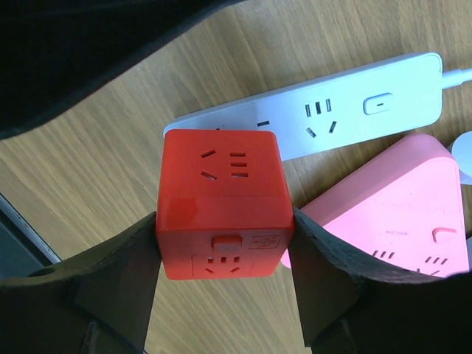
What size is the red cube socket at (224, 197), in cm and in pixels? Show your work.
Actual size ≈ 7.6 cm
Edges: (224, 130), (224, 277)
Size in the image = 277 - 130 = 147 px
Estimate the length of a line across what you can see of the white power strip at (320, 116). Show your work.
Actual size ≈ 4.4 cm
Edges: (311, 81), (329, 148)
Size in the image = √((329 - 311)² + (148 - 81)²) = 69 px
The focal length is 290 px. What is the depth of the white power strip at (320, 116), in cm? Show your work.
Depth = focal length · actual size / size in the image = 290 · 4.4 / 69 = 18.5 cm
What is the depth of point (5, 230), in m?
0.26
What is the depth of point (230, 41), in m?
0.19
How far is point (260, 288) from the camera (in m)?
0.28
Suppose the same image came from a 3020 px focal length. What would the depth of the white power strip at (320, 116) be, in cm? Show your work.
Depth = focal length · actual size / size in the image = 3020 · 4.4 / 69 = 192.6 cm
